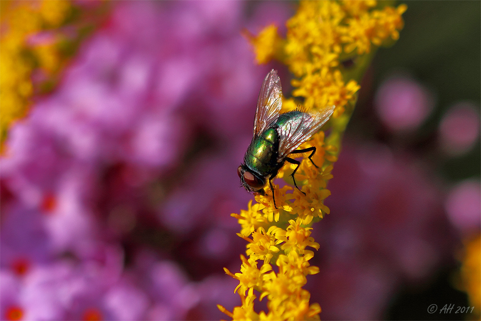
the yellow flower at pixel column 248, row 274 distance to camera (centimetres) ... 5
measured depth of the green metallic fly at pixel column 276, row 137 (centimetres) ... 6
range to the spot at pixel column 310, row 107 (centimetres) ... 6
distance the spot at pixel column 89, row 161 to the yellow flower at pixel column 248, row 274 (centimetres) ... 3
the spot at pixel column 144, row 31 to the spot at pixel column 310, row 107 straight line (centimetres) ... 3
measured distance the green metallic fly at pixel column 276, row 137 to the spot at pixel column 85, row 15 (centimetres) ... 4
